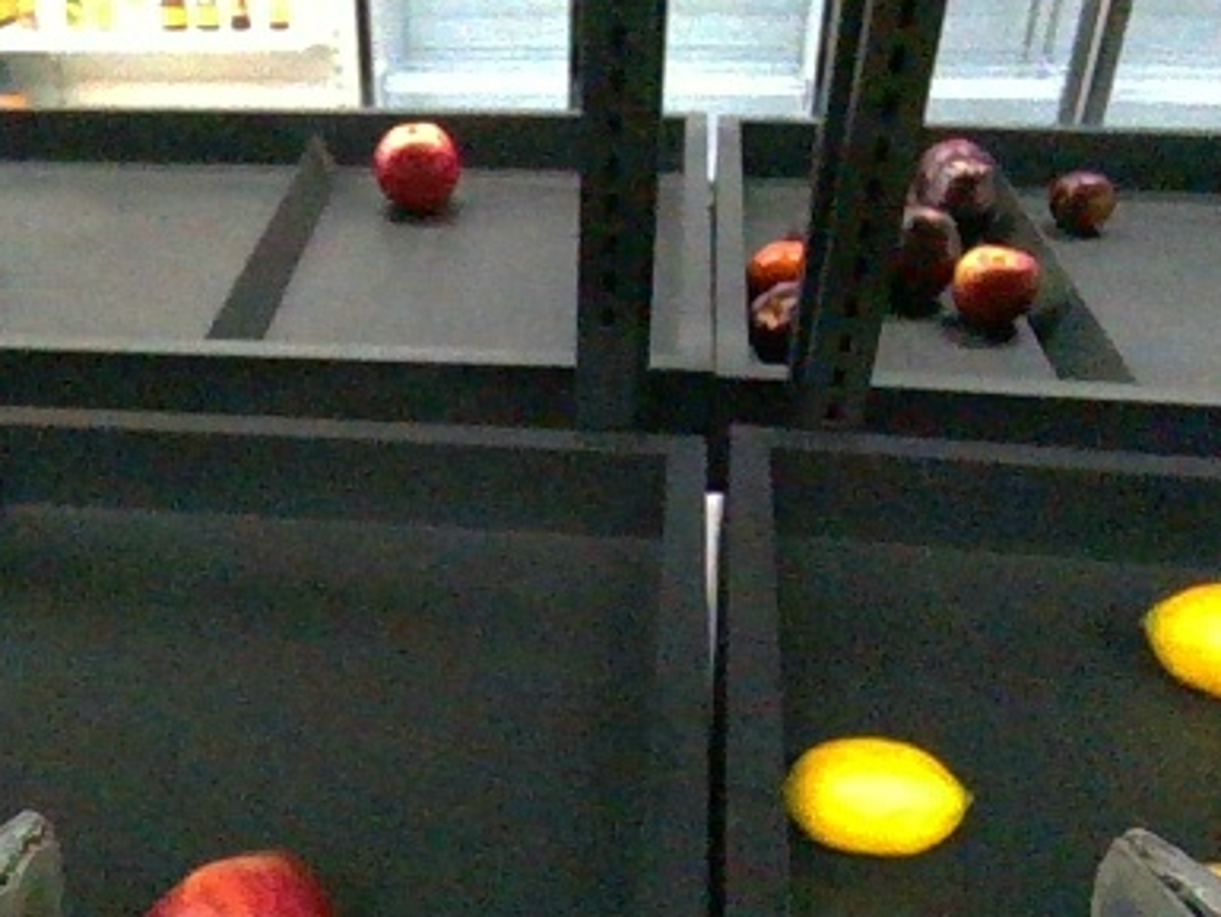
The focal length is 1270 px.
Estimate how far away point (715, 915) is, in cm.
55.0
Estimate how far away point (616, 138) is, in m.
0.823
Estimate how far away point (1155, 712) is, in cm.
71.6
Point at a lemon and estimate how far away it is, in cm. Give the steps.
Location: (870, 794)
Edge pixels: (876, 737), (876, 855)
Size in pixels = 855 - 737 = 118 px
Actual size ≈ 6.0 cm
Depth = focal length * actual size / size in pixels = 1270 * 6.0 / 118 = 64.6 cm
